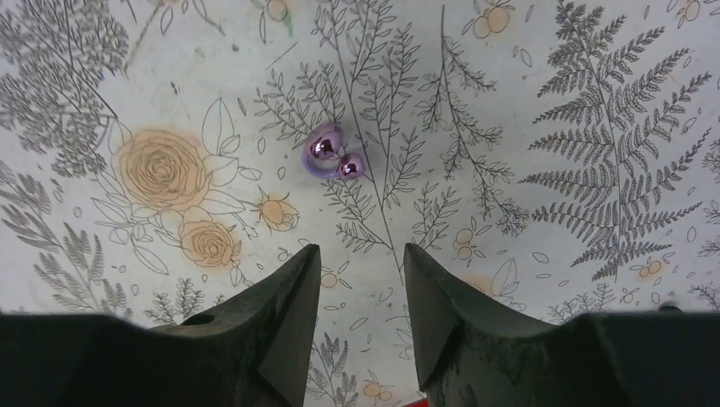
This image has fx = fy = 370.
**Need depth of pixel (125, 86) from the camera. In cm, please.**
That's 15.3 cm.

**which one closer to camera, pixel (698, 128) or pixel (351, 84)?**
Pixel (351, 84) is in front.

**Camera distance of pixel (36, 94) (cm)?**
I'd estimate 15.1 cm.

**Pixel (437, 375) nearer to the lens than pixel (362, 97)?**
Yes.

